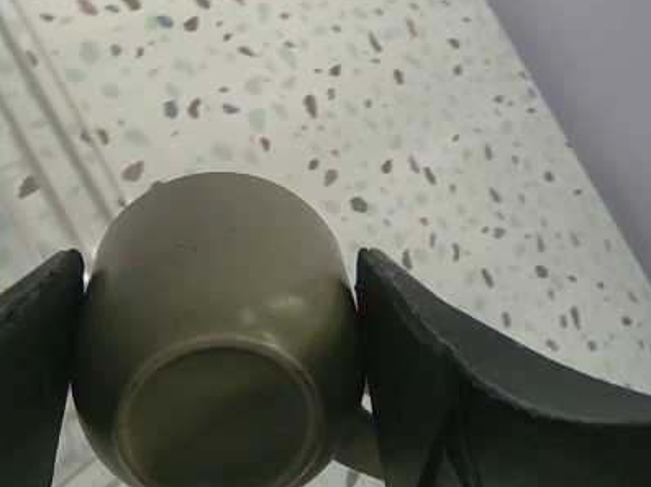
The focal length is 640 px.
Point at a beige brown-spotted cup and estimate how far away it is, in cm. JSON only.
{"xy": [218, 384], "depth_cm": 11.3}
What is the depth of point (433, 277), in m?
0.612
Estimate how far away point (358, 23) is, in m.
0.684
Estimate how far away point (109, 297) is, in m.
0.123
